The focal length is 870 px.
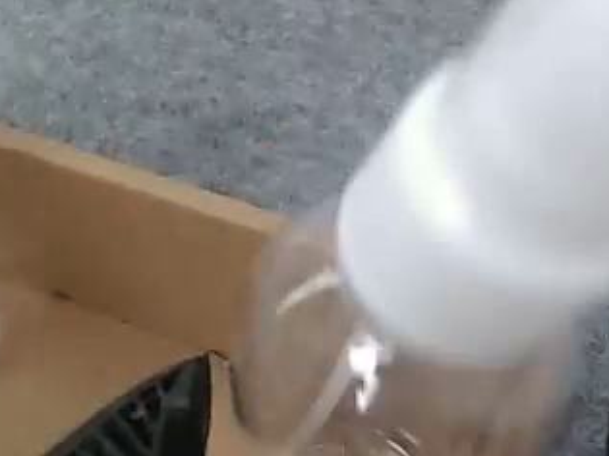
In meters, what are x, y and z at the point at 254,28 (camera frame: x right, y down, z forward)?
(-0.017, -0.067, 0.290)

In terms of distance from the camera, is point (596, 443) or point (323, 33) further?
point (323, 33)

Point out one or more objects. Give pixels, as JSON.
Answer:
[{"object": "capped bottle", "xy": [418, 385]}]

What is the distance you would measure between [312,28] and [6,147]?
0.141 meters

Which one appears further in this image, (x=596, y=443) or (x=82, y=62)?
(x=82, y=62)

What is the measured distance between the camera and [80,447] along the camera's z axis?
104 millimetres

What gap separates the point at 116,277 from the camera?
202 millimetres

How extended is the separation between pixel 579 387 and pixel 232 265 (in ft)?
0.317

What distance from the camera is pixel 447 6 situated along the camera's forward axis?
11.99 inches

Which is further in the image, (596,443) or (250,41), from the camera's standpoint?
(250,41)

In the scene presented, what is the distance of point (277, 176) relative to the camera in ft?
0.821

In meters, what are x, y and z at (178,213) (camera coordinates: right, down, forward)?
(-0.025, -0.003, 0.172)

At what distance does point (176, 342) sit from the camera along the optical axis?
0.708 ft

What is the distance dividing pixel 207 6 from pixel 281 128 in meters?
0.062

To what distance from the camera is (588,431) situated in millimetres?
210

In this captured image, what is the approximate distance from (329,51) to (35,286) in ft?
0.406

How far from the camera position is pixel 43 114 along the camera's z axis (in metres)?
0.259

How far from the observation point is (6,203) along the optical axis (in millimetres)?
194
